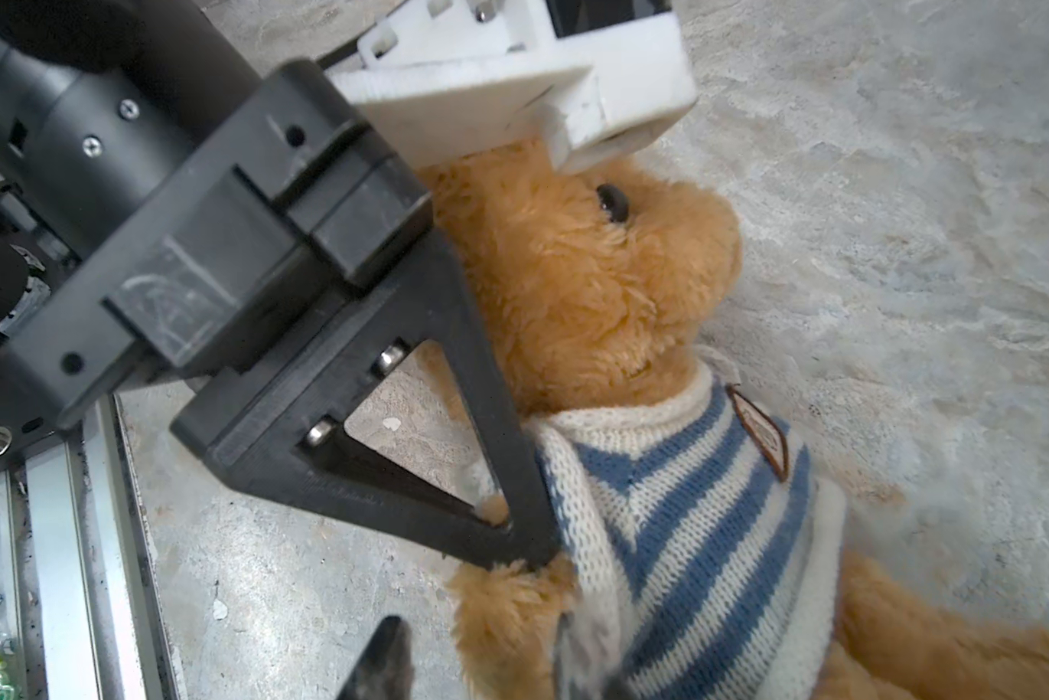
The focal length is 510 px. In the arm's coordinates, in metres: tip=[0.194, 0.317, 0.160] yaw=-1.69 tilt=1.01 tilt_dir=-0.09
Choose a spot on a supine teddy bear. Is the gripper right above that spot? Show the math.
Supine teddy bear: at (786, 664)
Where the gripper would land: (472, 653)
Offset right in the picture: about 0.076 m
Offset up in the picture: about -0.003 m
Picture right, in the arm's axes = (cos(yaw), sin(yaw)) = (cos(-1.69), sin(-1.69)) = (-0.119, -0.993)
Picture up, in the arm's axes = (-sin(yaw), cos(yaw)) = (0.993, -0.119)
Move = offset right * picture right + offset up * picture up = 0.076 * (-0.119, -0.993) + (-0.003) * (0.993, -0.119) = (-0.012, -0.075) m
Goal = tip + move = (0.194, 0.317) + (-0.012, -0.075) = (0.182, 0.242) m
Distance to move = sqrt((-0.012)^2 + (-0.075)^2) = 0.076 m
Lined up (within 0.02 m)? 0.076 >= 0.02, so no
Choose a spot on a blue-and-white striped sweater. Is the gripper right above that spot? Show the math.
Blue-and-white striped sweater: at (705, 546)
Where the gripper would land: (472, 653)
Offset right in the picture: about 0.060 m
Offset up in the picture: about 0.022 m
Picture right, in the arm's axes = (cos(yaw), sin(yaw)) = (cos(-1.69), sin(-1.69)) = (-0.119, -0.993)
Picture up, in the arm's axes = (-sin(yaw), cos(yaw)) = (0.993, -0.119)
Move = offset right * picture right + offset up * picture up = 0.060 * (-0.119, -0.993) + 0.022 * (0.993, -0.119) = (0.015, -0.062) m
Goal = tip + move = (0.194, 0.317) + (0.015, -0.062) = (0.209, 0.255) m
Distance to move = sqrt(0.015^2 + (-0.062)^2) = 0.064 m
Lined up (within 0.02 m)? 0.064 >= 0.02, so no
